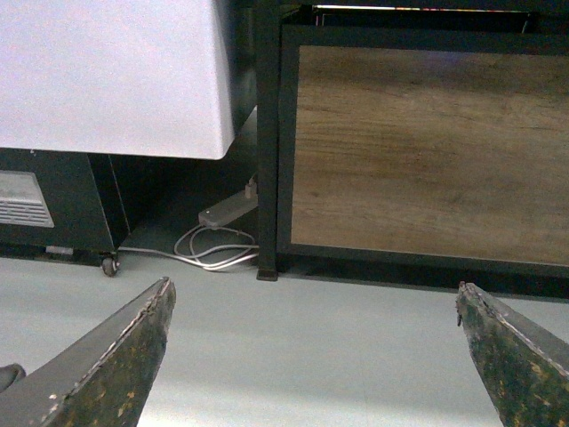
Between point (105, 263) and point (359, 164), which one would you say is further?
point (105, 263)

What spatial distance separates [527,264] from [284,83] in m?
0.656

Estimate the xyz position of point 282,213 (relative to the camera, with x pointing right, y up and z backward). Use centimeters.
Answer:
(-0.3, 0.7, -78.1)

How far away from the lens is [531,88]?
59.1 cm

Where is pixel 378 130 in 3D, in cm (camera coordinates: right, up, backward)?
(17.5, 16.1, -65.5)

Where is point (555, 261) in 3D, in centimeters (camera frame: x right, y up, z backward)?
(59.3, -9.8, -76.7)

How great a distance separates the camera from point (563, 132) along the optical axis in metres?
0.625

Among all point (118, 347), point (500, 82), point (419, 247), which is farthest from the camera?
point (419, 247)

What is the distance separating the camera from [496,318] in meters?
0.082

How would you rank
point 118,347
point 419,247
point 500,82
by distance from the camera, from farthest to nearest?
point 419,247 → point 500,82 → point 118,347

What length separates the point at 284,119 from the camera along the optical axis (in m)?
0.664

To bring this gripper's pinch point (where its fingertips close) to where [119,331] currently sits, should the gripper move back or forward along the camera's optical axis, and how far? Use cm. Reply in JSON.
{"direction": "back", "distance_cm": 2.8}

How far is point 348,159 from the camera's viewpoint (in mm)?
694

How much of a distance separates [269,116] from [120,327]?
627 millimetres

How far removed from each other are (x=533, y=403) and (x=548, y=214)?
0.800 m

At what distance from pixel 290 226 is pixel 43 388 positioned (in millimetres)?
739

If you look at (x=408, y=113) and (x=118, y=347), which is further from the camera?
(x=408, y=113)

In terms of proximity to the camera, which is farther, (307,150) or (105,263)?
(105,263)

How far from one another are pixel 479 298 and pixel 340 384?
2.134 ft

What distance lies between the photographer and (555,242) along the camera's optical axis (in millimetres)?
741

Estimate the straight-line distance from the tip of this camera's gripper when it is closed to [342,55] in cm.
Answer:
58.4

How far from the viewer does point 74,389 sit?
2.37 inches

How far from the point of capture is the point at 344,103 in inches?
25.12

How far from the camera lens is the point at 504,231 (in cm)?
73.9

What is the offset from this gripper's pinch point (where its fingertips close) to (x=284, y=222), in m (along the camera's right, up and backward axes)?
(-0.008, 0.009, -0.692)

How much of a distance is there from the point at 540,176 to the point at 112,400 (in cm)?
80.5

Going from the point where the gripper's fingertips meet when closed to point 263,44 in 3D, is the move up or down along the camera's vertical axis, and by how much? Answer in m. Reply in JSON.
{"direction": "up", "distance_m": 0.312}
